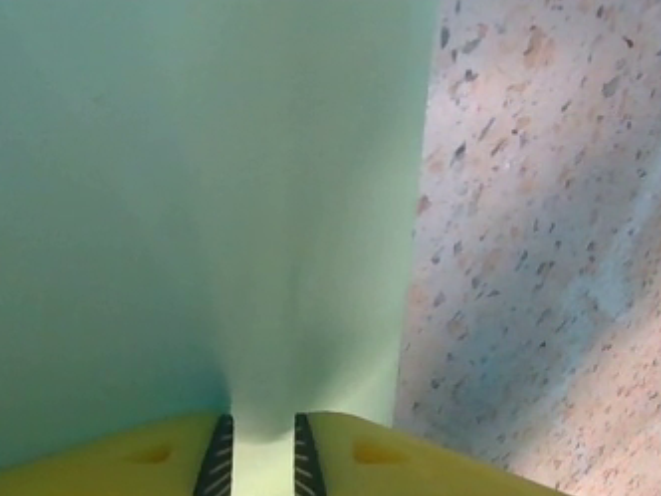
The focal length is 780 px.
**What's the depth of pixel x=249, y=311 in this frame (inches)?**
Around 3.4 in

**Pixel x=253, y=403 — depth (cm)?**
Around 9.5 cm

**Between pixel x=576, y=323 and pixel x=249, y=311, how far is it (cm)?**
Around 9.1 cm

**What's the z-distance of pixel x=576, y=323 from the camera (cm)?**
Around 15.8 cm

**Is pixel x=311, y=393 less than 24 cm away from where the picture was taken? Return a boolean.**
True

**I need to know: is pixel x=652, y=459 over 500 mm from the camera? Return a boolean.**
False

